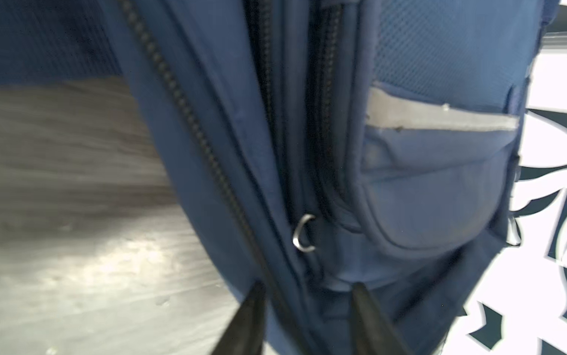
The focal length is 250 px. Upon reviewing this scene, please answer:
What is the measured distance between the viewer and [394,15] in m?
0.066

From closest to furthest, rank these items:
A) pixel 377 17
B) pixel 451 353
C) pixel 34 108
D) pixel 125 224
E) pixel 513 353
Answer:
pixel 377 17, pixel 34 108, pixel 125 224, pixel 513 353, pixel 451 353

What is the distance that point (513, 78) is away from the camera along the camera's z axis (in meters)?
0.134

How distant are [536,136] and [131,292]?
86.2 cm

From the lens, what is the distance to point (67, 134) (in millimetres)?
86

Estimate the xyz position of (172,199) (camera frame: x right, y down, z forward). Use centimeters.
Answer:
(-4.7, 0.9, 11.4)

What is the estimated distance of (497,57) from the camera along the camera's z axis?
0.113 m

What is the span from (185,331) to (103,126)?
103 millimetres

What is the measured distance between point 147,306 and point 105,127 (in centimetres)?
7.7

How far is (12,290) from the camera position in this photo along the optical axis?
91 mm

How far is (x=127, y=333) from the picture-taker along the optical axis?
120mm

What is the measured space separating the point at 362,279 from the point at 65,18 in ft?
0.447

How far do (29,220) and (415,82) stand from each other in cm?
13.2

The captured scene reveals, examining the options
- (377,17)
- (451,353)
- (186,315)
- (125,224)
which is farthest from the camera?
(451,353)

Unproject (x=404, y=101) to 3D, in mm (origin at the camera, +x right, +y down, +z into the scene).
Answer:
(38, -23, 75)

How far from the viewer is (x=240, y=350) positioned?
0.224 feet

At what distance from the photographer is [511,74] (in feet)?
0.429

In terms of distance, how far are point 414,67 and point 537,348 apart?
843 mm

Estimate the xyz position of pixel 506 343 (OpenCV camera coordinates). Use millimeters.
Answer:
(556, 386, 610)

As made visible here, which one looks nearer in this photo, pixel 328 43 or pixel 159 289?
pixel 328 43

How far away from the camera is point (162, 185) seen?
0.109 metres

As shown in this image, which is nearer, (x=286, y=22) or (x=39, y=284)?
(x=286, y=22)

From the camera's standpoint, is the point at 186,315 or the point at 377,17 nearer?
the point at 377,17
